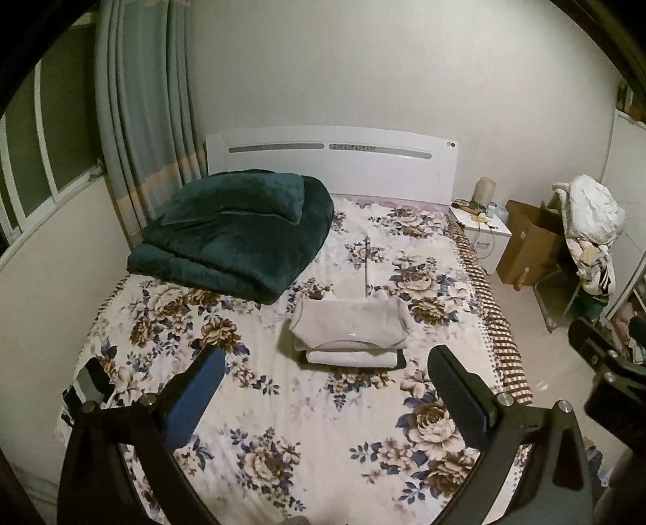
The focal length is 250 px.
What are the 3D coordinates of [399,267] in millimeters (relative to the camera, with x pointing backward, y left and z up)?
(-1017, -324, 28)

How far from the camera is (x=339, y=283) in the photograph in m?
0.945

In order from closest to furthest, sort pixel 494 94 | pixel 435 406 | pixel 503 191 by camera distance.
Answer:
pixel 435 406
pixel 494 94
pixel 503 191

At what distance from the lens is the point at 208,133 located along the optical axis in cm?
147.5

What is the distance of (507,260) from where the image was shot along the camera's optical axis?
154.1 cm

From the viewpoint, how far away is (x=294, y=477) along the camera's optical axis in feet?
1.449

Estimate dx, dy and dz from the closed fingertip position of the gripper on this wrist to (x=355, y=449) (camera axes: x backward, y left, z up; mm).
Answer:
(-369, -80, -396)

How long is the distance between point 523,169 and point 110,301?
2.649 m

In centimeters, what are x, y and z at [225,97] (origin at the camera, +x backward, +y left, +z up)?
(-129.4, 67.2, 121.9)

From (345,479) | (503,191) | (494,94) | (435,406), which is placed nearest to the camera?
(345,479)

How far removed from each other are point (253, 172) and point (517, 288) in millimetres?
2064

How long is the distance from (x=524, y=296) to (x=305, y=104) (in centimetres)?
213.3

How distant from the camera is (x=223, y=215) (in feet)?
3.215

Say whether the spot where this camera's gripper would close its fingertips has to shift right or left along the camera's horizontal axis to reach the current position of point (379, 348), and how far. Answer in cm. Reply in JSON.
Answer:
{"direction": "right", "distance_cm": 14.9}

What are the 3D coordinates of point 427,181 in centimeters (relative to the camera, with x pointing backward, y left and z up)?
(-145.1, -68.4, 61.0)

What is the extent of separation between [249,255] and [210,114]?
132.7 centimetres

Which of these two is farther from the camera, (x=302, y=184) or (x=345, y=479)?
(x=302, y=184)

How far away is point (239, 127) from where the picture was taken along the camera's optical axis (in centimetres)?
144.4

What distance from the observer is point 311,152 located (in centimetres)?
147.0

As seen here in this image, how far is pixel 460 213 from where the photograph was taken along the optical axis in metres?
1.478

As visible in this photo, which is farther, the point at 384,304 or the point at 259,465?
the point at 384,304

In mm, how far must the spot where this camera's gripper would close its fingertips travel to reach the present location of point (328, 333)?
519

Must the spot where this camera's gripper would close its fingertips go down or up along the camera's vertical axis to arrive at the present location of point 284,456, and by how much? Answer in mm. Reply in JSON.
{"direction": "down", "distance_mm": 412}

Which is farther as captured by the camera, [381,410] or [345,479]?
[381,410]

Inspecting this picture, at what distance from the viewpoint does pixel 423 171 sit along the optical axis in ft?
4.640

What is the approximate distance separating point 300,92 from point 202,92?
72.6 cm

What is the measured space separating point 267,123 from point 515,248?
197.8 cm
